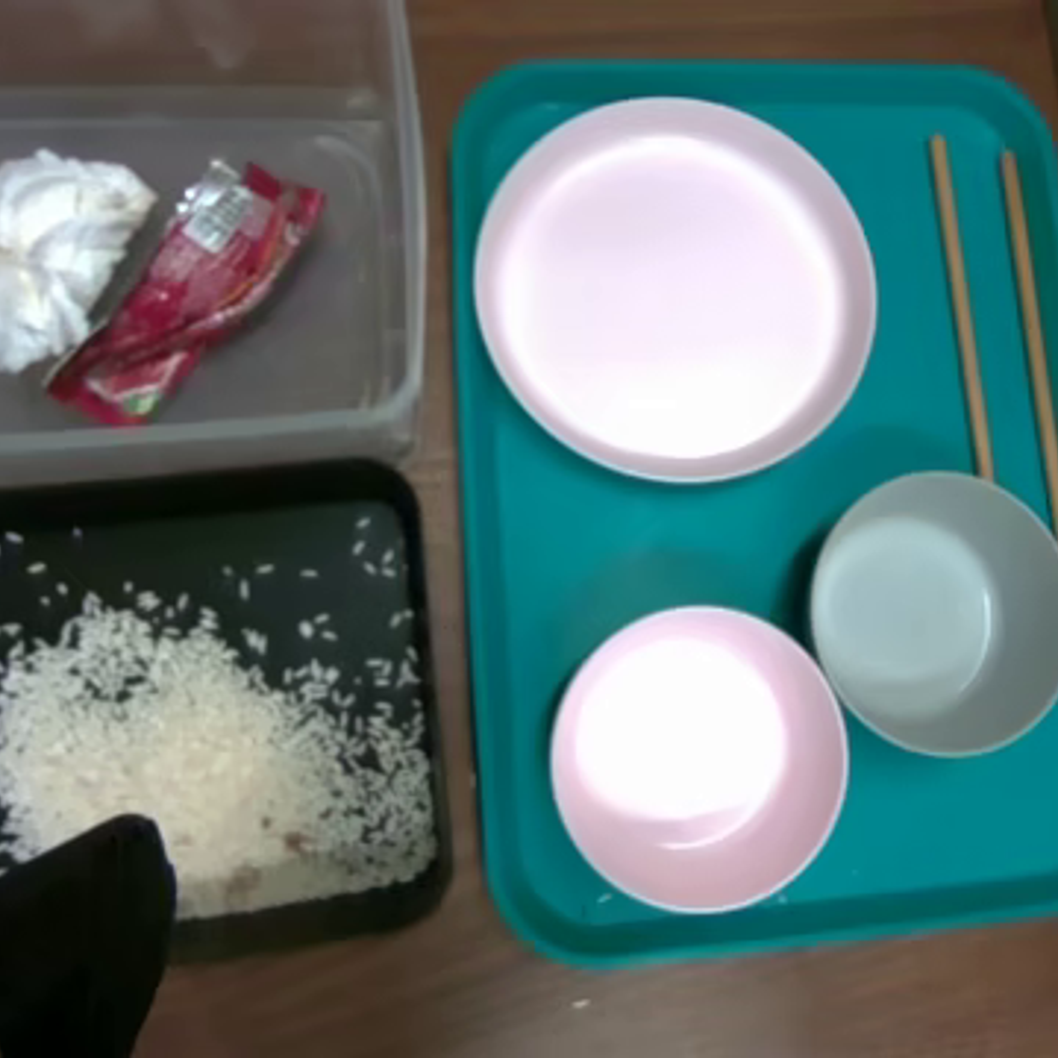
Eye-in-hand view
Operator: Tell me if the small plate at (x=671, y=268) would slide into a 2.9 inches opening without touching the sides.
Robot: No
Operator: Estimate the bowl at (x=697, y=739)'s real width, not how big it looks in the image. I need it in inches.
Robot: 4.8 inches
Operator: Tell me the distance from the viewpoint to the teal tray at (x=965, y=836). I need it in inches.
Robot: 17.3 inches
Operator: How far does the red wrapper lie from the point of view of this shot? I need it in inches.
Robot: 16.6 inches
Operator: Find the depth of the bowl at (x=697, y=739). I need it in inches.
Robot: 16.5 inches
